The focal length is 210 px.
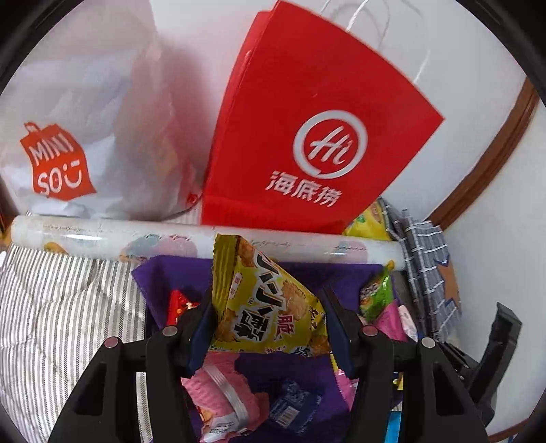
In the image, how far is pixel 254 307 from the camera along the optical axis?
93 mm

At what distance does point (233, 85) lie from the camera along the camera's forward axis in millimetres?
155

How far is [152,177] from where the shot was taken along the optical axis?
17.9 cm

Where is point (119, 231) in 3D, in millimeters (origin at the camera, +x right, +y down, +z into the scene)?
(-146, -5, 167)

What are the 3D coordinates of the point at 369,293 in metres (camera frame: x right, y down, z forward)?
(0.139, 0.079, 0.260)

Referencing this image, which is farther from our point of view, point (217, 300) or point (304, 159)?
point (304, 159)

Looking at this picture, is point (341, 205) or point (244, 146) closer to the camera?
point (244, 146)

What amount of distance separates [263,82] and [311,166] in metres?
0.107

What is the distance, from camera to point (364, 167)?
0.225 metres

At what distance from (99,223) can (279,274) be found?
188 mm

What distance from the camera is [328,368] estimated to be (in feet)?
0.650

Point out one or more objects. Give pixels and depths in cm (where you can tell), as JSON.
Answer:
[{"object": "red candy", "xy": [179, 303], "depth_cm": 16.6}, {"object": "pink packet", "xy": [218, 392], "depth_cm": 10.9}, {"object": "white plastic bag", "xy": [85, 119]}, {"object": "yellow rice-cracker packet", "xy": [259, 279], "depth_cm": 9.5}, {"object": "small blue packet", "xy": [293, 405], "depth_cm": 14.6}, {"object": "green packet", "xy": [375, 292], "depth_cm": 25.0}]

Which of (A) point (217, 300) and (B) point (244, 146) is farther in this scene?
(B) point (244, 146)

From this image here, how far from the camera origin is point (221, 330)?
0.299 ft

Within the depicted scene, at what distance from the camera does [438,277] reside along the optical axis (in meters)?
0.385

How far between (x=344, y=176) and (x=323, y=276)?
0.129 metres

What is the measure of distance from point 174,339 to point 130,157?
154mm

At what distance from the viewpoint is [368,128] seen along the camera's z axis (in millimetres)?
182
